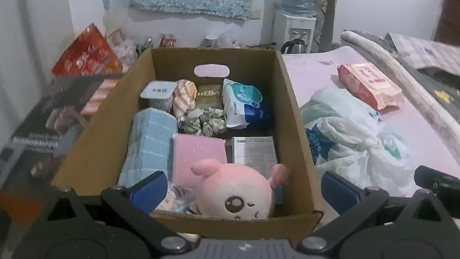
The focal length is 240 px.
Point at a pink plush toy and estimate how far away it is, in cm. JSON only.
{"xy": [238, 192], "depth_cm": 24.9}
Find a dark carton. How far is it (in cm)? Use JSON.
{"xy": [50, 123], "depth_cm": 49.2}
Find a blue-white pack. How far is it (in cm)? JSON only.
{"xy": [245, 104], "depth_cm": 44.1}
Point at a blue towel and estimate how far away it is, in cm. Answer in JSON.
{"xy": [149, 145], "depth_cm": 34.8}
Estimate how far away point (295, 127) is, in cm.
30.2
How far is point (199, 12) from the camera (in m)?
1.77
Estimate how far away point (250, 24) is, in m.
1.91
